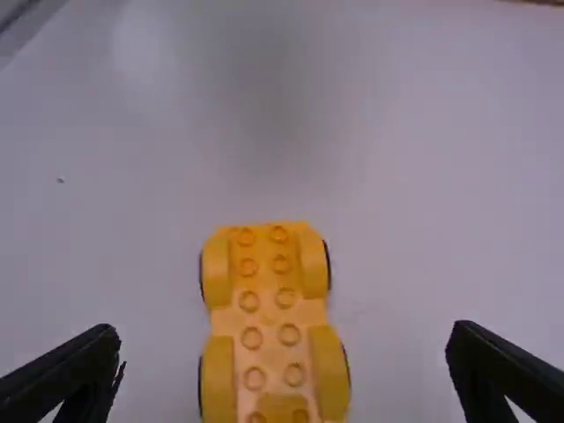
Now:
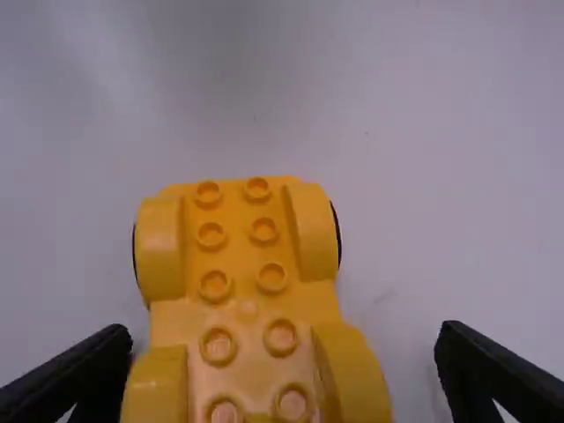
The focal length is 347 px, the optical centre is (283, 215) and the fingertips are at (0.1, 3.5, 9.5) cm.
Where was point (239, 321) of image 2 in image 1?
[264, 323]
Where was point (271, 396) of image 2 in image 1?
[283, 369]
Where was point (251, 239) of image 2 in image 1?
[273, 269]
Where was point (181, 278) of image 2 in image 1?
[229, 294]
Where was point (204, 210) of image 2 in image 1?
[243, 248]
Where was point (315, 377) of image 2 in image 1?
[309, 360]
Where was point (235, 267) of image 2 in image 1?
[262, 288]
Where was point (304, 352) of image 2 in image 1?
[303, 344]
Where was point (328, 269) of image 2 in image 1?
[320, 292]
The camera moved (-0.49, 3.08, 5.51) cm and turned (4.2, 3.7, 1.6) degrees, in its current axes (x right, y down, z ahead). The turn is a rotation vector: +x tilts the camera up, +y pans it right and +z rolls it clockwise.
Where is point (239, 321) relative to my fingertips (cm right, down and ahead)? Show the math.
Match in image 1: (264, 323)
Lens distortion: small
With the camera's turn undone = (264, 323) rotated by (-4.2, -3.7, -1.6) degrees = (244, 353)
Parallax in y = 353 - 321 = 32 px
Pixels from centre = 353 - 215 = 138 px
Depth = (focal length * move down - pixels from centre * move ahead) / parallax = (347 * 3.08 - 138 * 5.51) / 32 = (1068.76 - 760.38) / 32 = 308.38 / 32 = 9.6 cm
Right of the camera = (x - centre x) * depth / focal length = (239 - 283) * 9.6 / 347 = -1.2 cm
Down from the camera = (y - centre y) * depth / focal length = (321 - 215) * 9.6 / 347 = 2.9 cm
Offset = (right, down, depth) - fingertips = (-1.2, 2.9, 9.6) - (0.1, 3.5, 9.5) = (-1.3, -0.6, 0.1) cm
Is that point where the fingertips would close? yes
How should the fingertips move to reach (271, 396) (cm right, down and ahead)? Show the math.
Match in image 1: (283, 369)
Lens distortion: small
With the camera's turn undone = (283, 369) rotated by (-4.2, -3.7, -1.6) degrees = (265, 401)
Parallax in x = 265 - 271 = -6 px, too small to triangulate
Depth by eye ~ 7.8 cm
Right of the camera = (x - centre x) * depth / focal length = (271 - 283) * 7.8 / 347 = -0.3 cm
Down from the camera = (y - centre y) * depth / focal length = (396 - 215) * 7.8 / 347 = 4.1 cm
Offset = (right, down, depth) - fingertips = (-0.3, 4.1, 7.8) - (0.1, 3.5, 9.5) = (-0.4, 0.6, -1.7) cm
Is that point where the fingertips would close? yes
